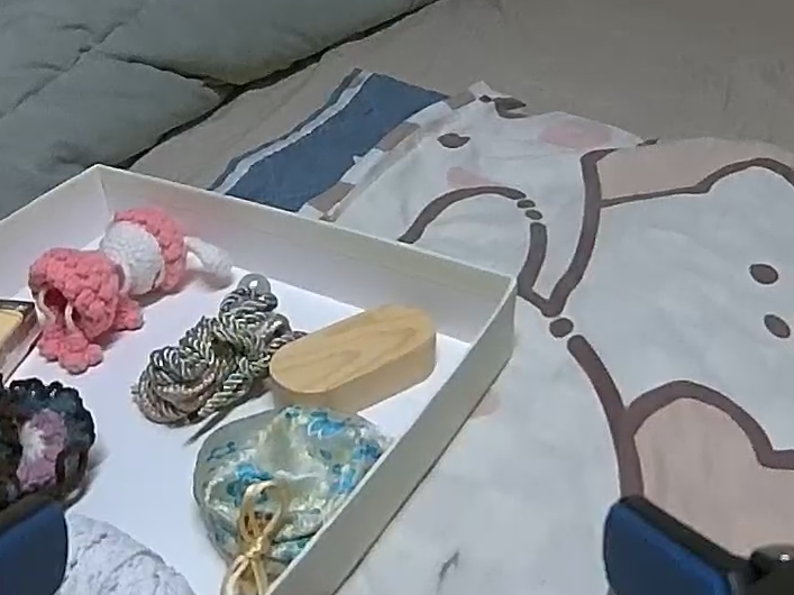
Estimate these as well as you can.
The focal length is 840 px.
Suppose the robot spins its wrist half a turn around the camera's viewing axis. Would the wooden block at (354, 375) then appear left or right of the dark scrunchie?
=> left
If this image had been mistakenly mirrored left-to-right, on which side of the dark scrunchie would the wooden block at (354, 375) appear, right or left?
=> left
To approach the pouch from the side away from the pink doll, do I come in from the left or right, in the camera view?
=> right
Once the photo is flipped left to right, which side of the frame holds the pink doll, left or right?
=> right
